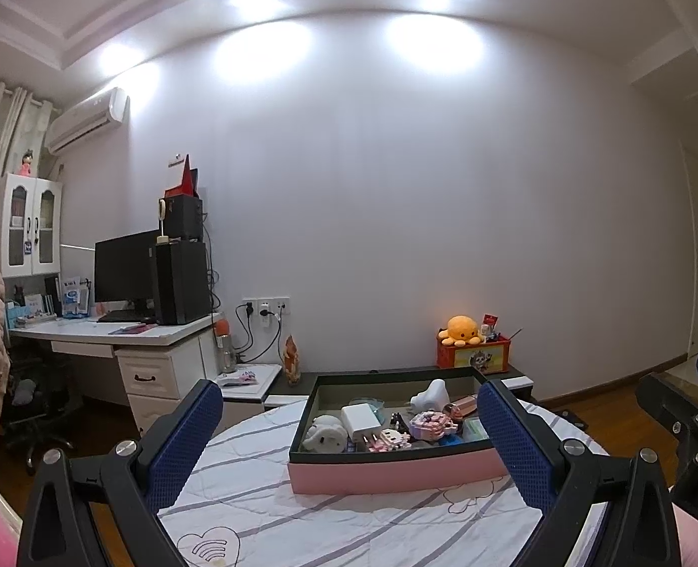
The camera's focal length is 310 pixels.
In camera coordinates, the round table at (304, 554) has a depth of 0.19 meters.
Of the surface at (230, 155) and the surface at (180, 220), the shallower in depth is the surface at (180, 220).
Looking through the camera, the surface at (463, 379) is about 0.50 meters away.
